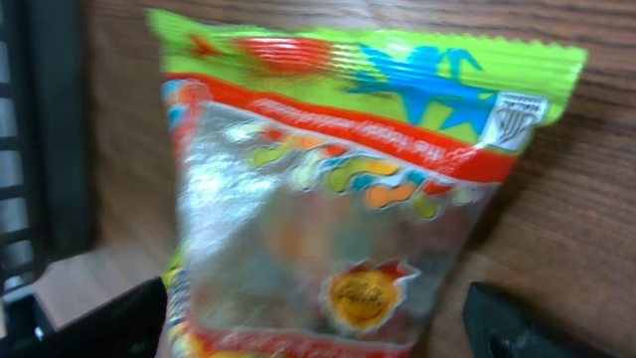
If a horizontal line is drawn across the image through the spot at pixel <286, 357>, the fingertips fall above it.
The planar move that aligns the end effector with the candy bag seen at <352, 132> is 1.0 centimetres to the right and 4.8 centimetres up.
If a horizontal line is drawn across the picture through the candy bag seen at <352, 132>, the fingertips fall below it.
